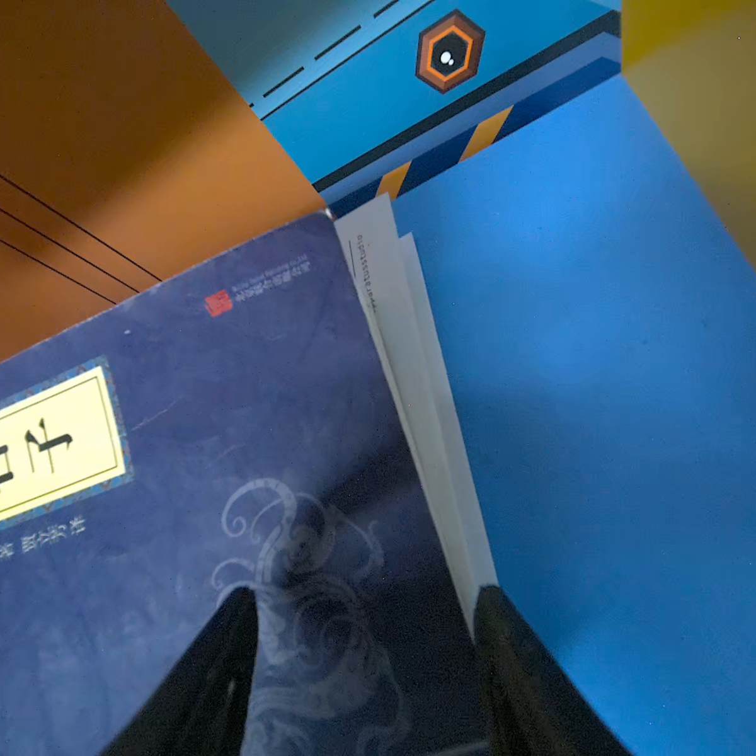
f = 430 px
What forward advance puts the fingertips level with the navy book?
3.2 cm

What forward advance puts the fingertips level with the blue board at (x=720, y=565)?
1.0 cm

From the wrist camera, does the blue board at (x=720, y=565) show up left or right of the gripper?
Right

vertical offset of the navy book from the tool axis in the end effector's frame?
Up 1.5 cm

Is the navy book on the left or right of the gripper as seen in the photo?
Left

